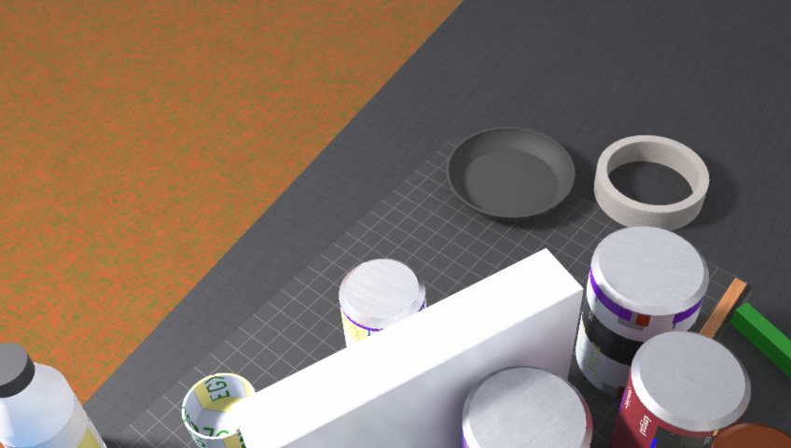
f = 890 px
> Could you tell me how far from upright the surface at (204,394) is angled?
3°
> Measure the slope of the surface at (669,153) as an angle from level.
90°
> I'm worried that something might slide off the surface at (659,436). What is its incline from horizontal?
90°
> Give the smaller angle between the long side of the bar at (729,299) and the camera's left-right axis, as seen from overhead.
52°
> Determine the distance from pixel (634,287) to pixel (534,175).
0.234 meters
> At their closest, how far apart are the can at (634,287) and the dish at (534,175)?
0.101 meters
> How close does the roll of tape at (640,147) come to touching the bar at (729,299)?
0.064 meters
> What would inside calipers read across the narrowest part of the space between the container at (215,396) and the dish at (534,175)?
0.237 meters
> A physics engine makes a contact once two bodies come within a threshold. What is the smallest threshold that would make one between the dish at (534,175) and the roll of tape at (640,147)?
0.018 meters
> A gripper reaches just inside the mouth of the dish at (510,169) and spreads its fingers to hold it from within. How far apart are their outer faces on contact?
0.106 meters
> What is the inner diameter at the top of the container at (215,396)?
0.048 meters
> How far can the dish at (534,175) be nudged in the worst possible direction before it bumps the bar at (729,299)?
0.146 meters
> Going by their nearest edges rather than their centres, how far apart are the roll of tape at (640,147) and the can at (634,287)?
0.092 meters
